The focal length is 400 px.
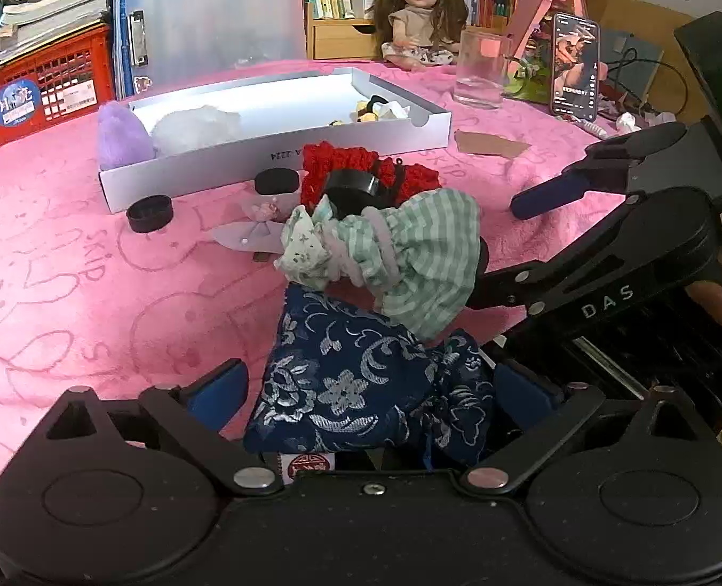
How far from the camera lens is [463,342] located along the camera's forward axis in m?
0.168

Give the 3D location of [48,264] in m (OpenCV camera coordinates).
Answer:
(-0.215, -0.015, 0.211)

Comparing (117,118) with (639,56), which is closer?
(117,118)

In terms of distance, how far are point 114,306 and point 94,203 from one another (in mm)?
136

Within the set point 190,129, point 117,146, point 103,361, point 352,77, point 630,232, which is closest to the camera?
point 630,232

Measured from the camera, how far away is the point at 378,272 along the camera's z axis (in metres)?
0.173

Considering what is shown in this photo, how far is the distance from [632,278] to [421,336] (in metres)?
0.098

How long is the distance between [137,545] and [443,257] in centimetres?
15.3

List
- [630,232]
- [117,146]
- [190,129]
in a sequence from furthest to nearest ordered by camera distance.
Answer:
[190,129] → [117,146] → [630,232]

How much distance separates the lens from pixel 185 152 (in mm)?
251

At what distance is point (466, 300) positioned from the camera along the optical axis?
174 millimetres

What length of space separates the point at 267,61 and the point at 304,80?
0.792 ft

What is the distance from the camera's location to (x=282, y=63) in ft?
2.042

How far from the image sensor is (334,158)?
0.217 metres

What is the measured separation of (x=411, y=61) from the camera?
24.30 inches

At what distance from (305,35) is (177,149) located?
0.505m

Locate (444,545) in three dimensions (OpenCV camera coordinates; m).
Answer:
(0.011, 0.036, 0.047)

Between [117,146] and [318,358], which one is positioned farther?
[117,146]

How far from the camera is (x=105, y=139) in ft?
0.758

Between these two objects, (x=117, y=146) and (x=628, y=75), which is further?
(x=628, y=75)

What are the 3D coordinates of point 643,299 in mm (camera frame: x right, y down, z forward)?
(100, 4, 116)

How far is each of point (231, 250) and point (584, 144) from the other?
0.417 metres

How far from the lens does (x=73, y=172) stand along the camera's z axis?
31.6 centimetres
